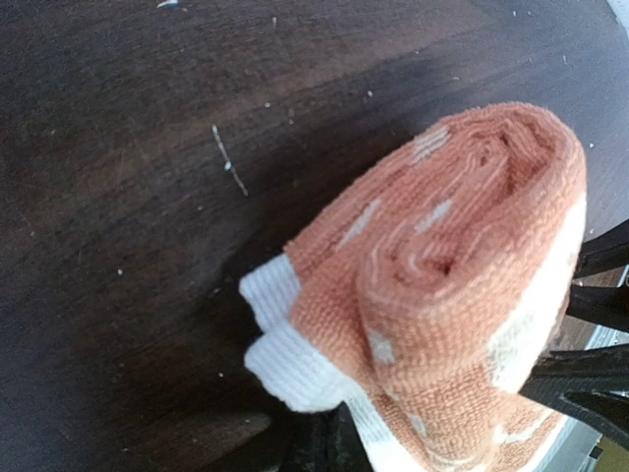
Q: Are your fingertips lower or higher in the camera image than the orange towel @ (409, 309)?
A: lower
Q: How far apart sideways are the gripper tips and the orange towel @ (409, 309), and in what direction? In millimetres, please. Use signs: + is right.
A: 13
